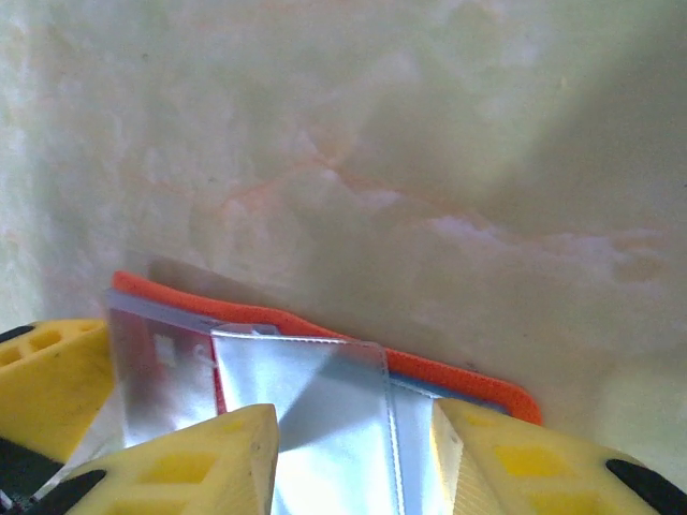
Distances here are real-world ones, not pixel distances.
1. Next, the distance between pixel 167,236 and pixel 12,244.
I'd say 5.6 inches.
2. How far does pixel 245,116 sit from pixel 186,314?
Around 2.7 inches.
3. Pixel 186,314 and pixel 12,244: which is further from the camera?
Pixel 12,244 lies farther out.
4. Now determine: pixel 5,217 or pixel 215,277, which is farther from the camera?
Pixel 5,217 is the farther one.
